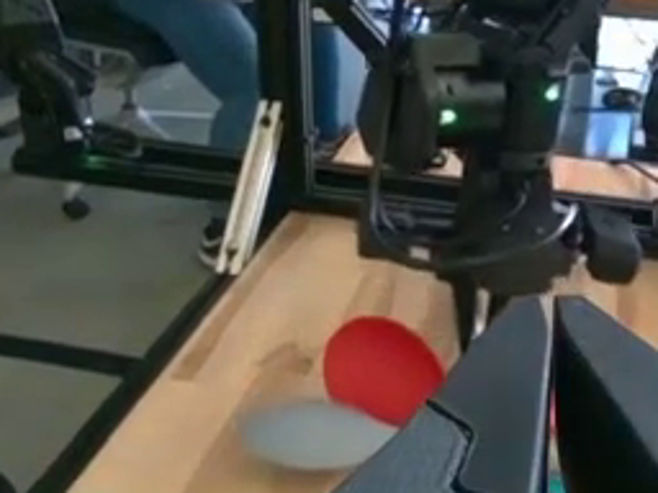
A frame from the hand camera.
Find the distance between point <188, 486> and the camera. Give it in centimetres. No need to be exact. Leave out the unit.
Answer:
51
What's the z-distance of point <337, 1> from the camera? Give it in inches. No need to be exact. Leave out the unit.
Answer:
26
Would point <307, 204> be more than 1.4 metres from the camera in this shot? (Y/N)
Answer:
N
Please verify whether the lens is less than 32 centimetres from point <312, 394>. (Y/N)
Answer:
N
